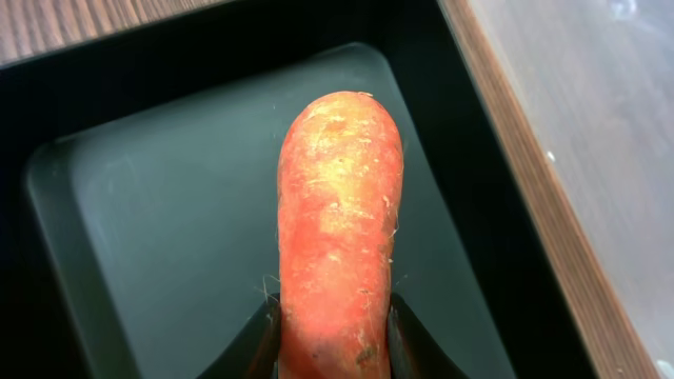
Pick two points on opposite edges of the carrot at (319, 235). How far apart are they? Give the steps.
Physical size ≈ 3.1 cm
Edges: (279, 235), (393, 235)
Size in the image = 393 − 279 = 114 px
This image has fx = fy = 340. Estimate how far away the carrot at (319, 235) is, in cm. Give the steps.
Distance = focal length × physical size ÷ size in the image = 340 × 3.1 ÷ 114 = 9.2 cm
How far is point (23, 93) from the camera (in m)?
0.122
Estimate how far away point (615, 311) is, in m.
0.168
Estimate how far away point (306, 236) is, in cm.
8.6
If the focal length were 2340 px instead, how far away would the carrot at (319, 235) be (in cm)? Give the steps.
Distance = focal length × physical size ÷ size in the image = 2340 × 3.1 ÷ 114 = 63.6 cm
